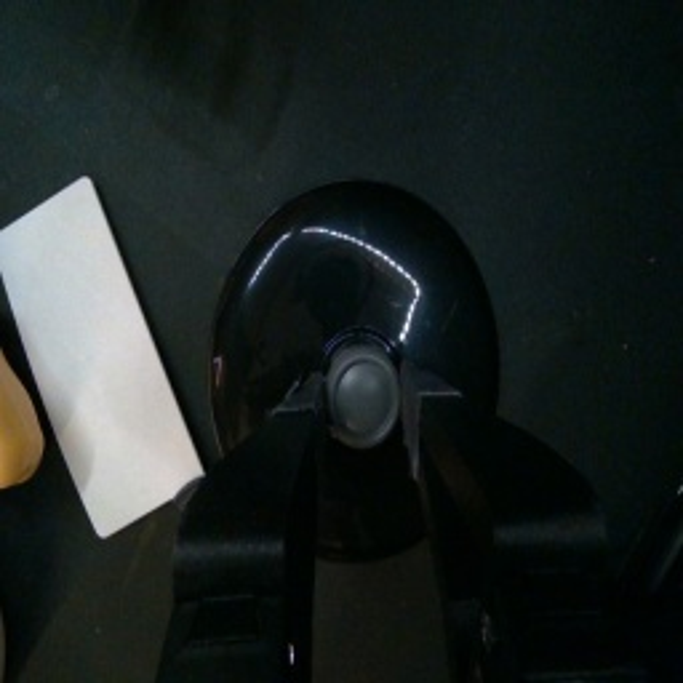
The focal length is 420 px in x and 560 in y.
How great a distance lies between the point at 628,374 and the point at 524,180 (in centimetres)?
7.8

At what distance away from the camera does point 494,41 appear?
16.5 centimetres

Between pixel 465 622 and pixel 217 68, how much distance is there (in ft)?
0.535

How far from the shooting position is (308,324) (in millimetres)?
149

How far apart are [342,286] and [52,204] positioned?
116 mm

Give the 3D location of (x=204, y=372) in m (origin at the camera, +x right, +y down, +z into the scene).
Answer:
(-0.056, 0.010, 0.169)

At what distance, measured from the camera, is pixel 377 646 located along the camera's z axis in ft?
0.598

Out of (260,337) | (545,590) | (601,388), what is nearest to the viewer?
(545,590)

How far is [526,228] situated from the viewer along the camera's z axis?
0.561 ft

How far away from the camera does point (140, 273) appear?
16.5cm

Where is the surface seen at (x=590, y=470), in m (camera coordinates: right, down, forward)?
(0.107, 0.043, 0.180)

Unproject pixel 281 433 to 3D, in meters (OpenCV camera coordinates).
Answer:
(-0.015, 0.017, 0.099)

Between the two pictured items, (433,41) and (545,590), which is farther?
(433,41)

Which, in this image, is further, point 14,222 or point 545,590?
point 14,222

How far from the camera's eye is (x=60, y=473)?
0.170 metres

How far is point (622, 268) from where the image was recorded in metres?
0.174

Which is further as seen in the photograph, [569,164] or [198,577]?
[569,164]

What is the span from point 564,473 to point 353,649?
138 mm

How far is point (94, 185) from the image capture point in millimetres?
162

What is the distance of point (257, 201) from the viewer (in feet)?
0.542

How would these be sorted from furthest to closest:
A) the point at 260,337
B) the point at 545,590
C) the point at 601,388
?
the point at 601,388 → the point at 260,337 → the point at 545,590

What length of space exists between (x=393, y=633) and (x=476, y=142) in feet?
0.523

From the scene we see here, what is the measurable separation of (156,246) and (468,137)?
0.421 ft
